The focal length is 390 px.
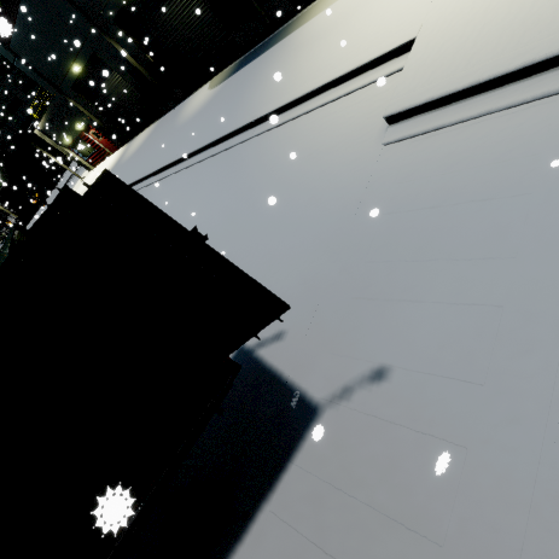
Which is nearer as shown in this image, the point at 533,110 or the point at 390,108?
the point at 533,110

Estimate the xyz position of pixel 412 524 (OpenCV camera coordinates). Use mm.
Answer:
(1163, 2164, 3425)

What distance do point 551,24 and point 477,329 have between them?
13.8 feet

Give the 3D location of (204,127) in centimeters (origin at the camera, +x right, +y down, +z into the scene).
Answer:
(-281, -562, 1431)

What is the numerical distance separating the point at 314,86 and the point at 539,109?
549 cm

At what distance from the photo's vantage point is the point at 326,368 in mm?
4970

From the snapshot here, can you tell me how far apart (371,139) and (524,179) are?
10.0 feet

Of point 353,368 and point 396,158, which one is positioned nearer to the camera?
point 353,368

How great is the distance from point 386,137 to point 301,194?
6.10ft

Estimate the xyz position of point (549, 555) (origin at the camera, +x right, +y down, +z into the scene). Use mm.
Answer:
(1901, 1954, 2787)

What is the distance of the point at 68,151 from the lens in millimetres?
31179

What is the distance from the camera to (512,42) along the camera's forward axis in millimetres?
5494

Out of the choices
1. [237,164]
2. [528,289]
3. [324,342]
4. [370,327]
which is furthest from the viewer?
[237,164]

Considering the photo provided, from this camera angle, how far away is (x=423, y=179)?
5.64 metres

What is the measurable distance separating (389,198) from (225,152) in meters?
7.57

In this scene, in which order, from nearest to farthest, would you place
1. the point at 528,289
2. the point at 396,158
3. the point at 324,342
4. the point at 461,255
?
1. the point at 528,289
2. the point at 461,255
3. the point at 324,342
4. the point at 396,158

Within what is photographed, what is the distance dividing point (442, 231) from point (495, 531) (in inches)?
126

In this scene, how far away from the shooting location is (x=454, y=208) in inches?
197

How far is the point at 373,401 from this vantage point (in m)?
4.30

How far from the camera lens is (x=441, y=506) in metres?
3.36

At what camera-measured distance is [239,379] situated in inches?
236

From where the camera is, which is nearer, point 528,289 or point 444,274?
point 528,289

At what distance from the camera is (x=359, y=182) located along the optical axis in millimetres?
6614
